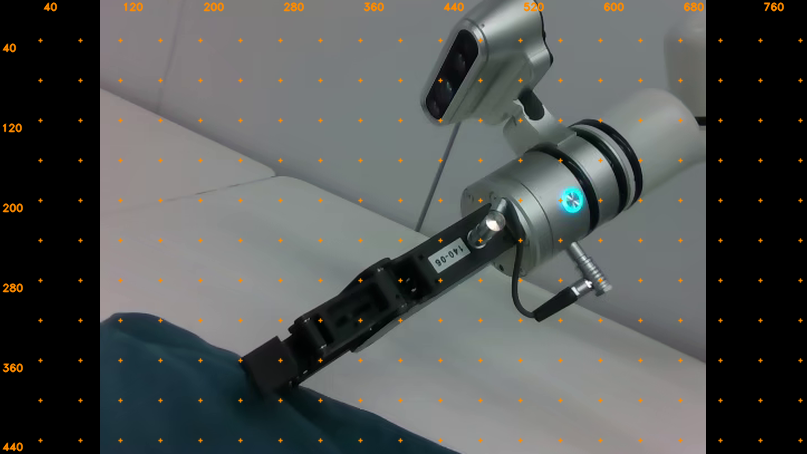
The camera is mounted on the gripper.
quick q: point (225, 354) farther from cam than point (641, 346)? no
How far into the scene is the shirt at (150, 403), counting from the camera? 356 mm
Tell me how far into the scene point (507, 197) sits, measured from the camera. 389 mm
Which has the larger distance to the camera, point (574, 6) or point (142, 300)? point (574, 6)
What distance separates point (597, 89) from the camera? 735 mm
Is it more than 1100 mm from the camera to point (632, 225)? no
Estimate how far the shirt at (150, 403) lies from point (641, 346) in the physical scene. 524 mm
